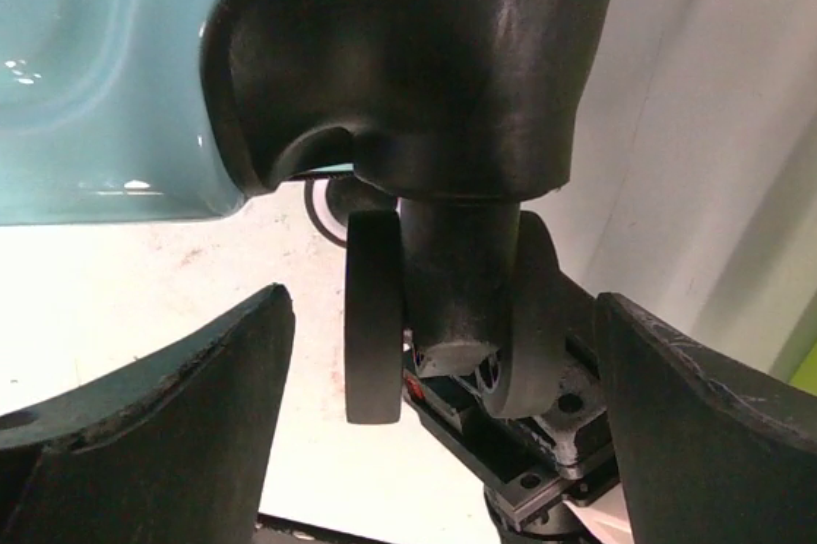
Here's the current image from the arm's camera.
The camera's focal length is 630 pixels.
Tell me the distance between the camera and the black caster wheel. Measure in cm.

13.9

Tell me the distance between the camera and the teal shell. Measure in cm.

9.0

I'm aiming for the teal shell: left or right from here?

left

